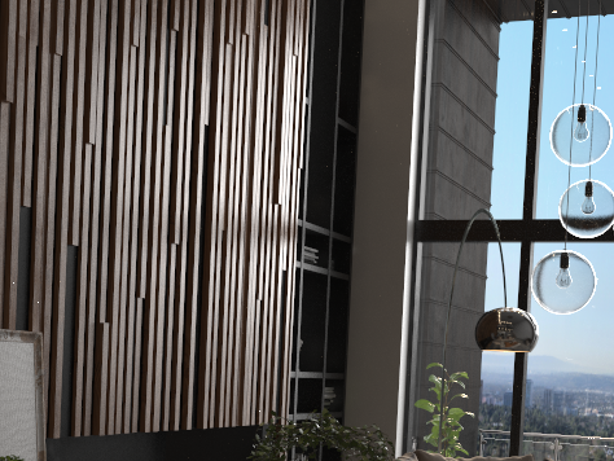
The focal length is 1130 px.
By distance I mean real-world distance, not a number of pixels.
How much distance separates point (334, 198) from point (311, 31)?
1.36 meters

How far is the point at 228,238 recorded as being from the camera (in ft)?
20.8

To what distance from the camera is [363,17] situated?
8.88m

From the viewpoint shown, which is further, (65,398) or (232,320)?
(232,320)

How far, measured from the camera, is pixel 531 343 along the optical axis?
18.4ft

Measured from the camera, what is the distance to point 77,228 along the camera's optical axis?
4995mm

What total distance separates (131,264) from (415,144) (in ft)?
12.3

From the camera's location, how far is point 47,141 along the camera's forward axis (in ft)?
15.9

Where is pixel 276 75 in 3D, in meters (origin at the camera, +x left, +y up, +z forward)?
(0.18, 0.90, 6.99)

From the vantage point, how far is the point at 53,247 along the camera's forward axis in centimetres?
487

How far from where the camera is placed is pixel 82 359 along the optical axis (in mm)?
5011

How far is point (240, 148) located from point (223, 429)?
1.67 metres

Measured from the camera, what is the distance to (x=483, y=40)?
8.80m

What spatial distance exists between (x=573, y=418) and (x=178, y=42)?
13.5 feet

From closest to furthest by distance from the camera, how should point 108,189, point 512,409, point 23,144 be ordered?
point 23,144
point 108,189
point 512,409

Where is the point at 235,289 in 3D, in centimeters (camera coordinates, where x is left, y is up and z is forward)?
(41, -34, 647)

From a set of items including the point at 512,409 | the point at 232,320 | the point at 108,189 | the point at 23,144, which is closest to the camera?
the point at 23,144

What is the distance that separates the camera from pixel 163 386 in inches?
225

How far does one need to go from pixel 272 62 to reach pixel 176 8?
3.98 ft

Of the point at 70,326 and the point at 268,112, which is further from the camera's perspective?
the point at 268,112

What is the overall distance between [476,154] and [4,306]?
4915 millimetres

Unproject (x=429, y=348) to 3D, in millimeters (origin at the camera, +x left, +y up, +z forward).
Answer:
(-935, -901, 8637)
